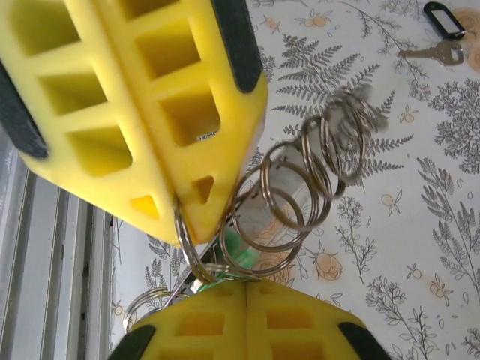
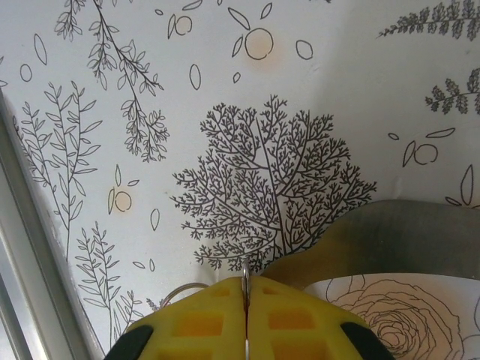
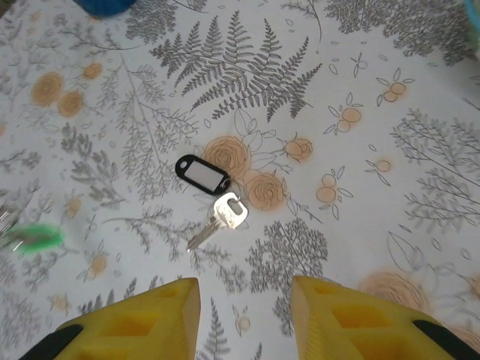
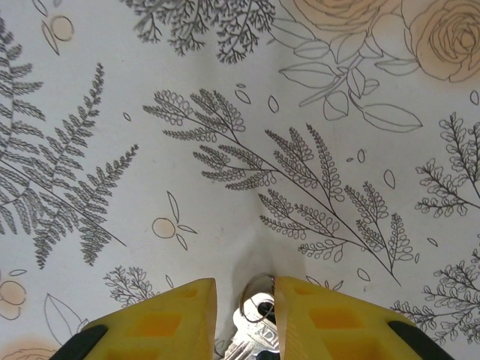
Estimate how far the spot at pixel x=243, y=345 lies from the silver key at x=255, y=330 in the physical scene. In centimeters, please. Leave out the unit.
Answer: 0.8
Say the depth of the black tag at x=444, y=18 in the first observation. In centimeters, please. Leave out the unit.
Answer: 26.1
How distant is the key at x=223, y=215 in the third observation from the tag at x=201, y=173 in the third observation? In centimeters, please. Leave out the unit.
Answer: 3.8
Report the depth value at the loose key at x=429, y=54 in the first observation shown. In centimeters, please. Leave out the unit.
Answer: 25.2
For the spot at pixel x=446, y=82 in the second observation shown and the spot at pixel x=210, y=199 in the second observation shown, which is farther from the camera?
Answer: spot at pixel x=210, y=199 in the second observation shown
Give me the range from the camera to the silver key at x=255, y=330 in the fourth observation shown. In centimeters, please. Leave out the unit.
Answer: 11.4
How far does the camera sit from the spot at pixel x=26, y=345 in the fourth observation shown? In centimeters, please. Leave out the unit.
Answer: 11.8
